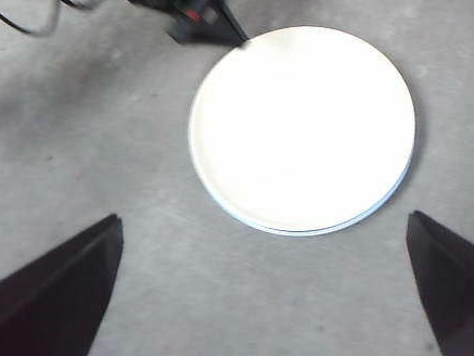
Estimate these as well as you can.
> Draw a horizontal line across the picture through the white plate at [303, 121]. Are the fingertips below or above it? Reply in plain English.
The fingertips appear below the white plate at [303, 121] in the picture.
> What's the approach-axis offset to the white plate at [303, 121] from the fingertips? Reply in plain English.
That'd be 13.3in.
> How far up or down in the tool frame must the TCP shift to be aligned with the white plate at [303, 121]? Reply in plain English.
Shift 4.3in down.
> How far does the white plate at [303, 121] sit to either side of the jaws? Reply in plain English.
That's 1.5in right.
